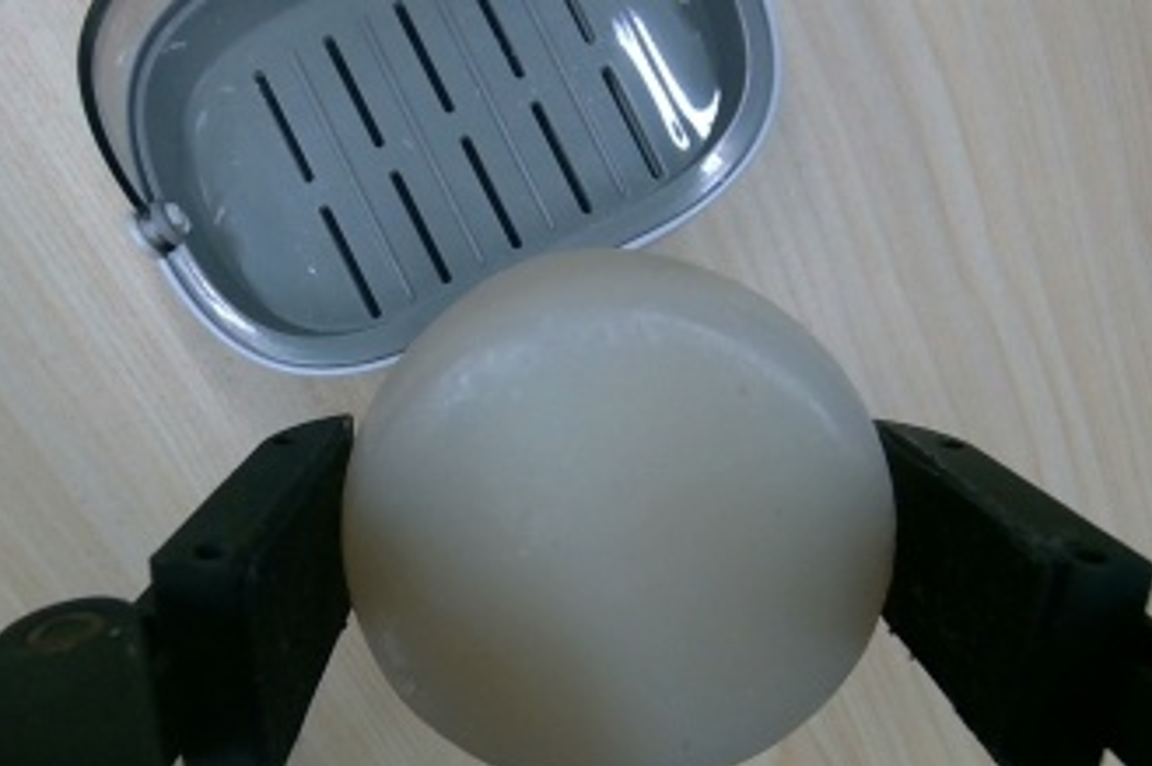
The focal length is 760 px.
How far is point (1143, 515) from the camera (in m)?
0.245
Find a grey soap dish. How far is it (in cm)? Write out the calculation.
Pixel: (365, 148)
Edges: (124, 187), (723, 187)
Size in the image = 723 − 124 = 599 px
True size ≈ 14.7 cm
Distance = focal length × true size ÷ size in the image = 760 × 14.7 ÷ 599 = 18.7 cm
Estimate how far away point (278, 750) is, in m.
0.071
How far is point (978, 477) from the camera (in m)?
0.080
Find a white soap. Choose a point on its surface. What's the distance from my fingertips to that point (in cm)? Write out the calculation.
Where the fingertips would meet: pixel (601, 463), depth ≈ 11.2 cm
White soap: pixel (618, 529), depth ≈ 7.5 cm
Forward = object depth − fingertip depth = 7.5 − 11.2 = -3.7 cm
Right of the fingertips ≈ -0.1 cm
Down from the fingertips ≈ 0.4 cm
Total distance = √(forward² + right² + down²) = √((-3.7)² + (-0.1)² + 0.4²) = 3.7 cm
